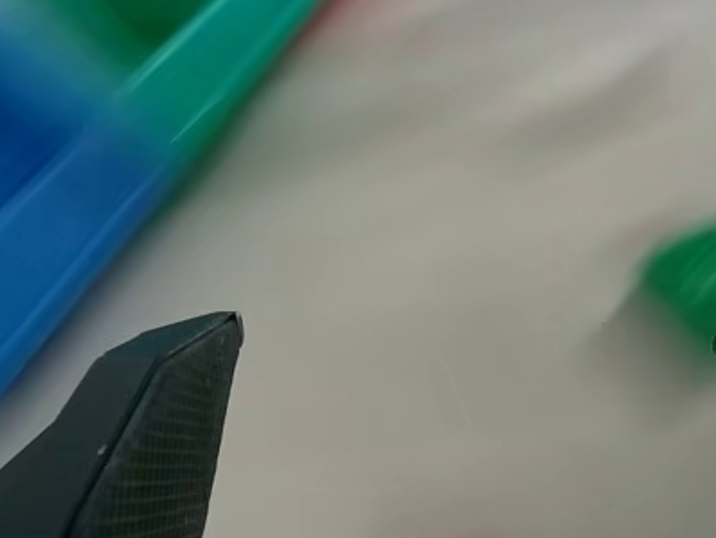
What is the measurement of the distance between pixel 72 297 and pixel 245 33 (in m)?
0.119

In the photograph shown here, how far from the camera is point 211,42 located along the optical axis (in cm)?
24.9

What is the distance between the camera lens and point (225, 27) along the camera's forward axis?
255mm

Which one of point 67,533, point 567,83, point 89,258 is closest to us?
point 67,533

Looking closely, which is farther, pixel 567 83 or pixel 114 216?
pixel 567 83

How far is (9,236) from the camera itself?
18.6 centimetres

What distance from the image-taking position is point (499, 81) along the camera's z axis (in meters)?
0.280

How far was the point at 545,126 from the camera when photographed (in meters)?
0.256

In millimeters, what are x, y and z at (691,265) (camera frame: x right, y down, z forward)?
(87, -1, 177)

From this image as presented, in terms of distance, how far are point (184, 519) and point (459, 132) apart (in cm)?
20.7

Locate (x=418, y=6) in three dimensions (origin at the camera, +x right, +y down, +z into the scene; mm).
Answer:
(28, -122, 334)

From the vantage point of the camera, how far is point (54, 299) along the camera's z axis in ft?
0.613

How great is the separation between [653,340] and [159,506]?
0.478 feet

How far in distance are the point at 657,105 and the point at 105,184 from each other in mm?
189

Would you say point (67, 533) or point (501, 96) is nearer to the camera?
point (67, 533)

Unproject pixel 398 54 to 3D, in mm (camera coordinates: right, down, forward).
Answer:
(18, -91, 306)

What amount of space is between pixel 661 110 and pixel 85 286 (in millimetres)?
200

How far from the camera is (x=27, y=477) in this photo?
0.209 feet

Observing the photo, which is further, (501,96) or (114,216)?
(501,96)

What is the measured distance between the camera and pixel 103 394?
73 millimetres

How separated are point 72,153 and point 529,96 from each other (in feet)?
0.532

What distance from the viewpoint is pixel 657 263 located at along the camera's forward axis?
18.3 cm

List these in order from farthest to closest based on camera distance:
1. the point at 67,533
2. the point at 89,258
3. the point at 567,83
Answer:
the point at 567,83
the point at 89,258
the point at 67,533
